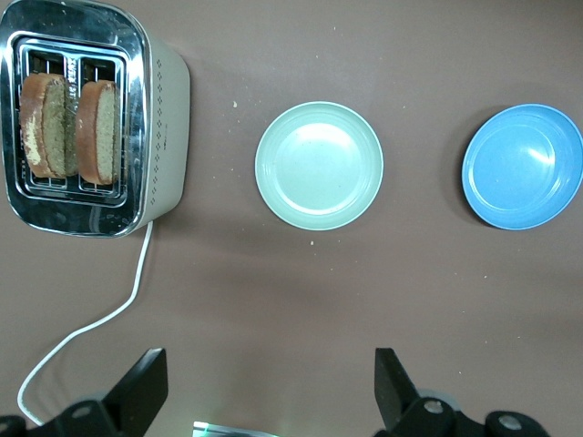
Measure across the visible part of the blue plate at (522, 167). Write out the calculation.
Physical size ≈ 19.9 cm
Edges: (521, 105), (521, 229)
Apparent size = 229 − 105 = 124 px
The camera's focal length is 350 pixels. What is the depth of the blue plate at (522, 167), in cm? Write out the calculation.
Distance from the camera = focal length × physical size / apparent size = 350 × 19.9 / 124 = 56.2 cm
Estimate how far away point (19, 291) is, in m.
0.601
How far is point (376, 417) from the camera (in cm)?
67.5
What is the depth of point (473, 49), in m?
0.538
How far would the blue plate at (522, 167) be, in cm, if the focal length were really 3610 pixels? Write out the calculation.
Distance from the camera = focal length × physical size / apparent size = 3610 × 19.9 / 124 = 579.3 cm
